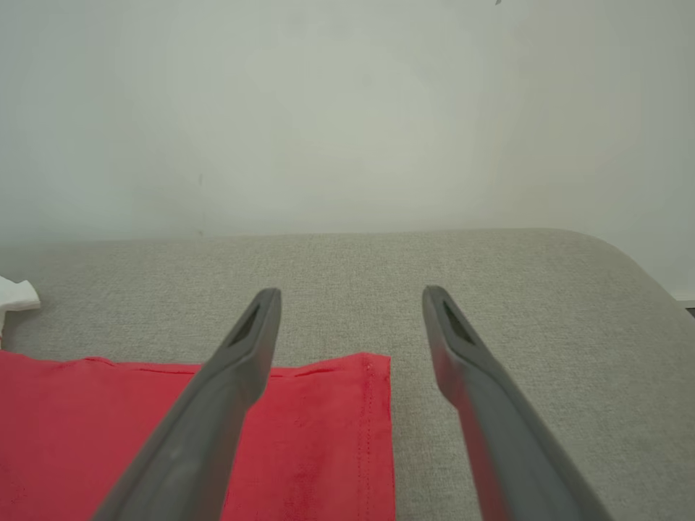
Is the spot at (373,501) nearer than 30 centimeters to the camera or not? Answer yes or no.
yes
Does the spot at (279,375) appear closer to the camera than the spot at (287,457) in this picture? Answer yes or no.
no
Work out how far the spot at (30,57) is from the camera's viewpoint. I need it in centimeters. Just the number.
43.3
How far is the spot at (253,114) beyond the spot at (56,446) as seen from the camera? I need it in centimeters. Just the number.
28.2
